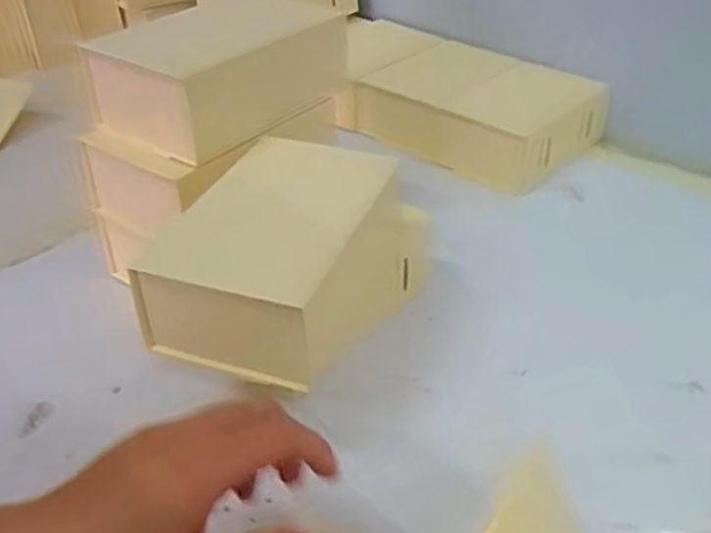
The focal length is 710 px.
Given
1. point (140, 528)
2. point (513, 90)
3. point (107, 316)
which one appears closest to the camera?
point (140, 528)

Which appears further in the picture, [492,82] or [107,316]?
[492,82]

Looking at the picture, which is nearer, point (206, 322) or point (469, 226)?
point (206, 322)

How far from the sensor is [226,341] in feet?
1.245

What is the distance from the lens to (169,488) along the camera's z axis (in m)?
0.276

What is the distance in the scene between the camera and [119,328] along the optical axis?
0.515 meters

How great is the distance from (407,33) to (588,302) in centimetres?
43.0

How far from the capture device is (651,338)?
0.501m

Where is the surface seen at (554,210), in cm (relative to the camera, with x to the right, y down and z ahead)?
(17.4, -4.9, 62.2)

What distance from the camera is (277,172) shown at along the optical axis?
44.9 cm

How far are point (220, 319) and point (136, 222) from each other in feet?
0.504

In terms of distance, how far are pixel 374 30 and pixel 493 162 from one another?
0.936 feet

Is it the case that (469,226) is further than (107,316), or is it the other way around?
(469,226)

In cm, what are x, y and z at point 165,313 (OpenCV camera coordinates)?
(-10.3, 2.5, 38.6)

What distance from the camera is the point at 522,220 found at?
0.620m

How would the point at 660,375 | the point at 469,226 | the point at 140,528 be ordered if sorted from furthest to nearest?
the point at 469,226 > the point at 660,375 > the point at 140,528

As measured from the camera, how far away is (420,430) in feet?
1.457

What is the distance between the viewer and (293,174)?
1.462 feet

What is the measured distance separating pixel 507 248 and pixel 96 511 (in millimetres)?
404

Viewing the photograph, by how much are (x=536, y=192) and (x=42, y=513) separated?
505 mm

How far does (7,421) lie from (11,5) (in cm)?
65.1

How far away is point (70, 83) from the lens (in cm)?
82.5

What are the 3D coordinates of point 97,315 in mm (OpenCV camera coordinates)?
(-192, 36, 529)
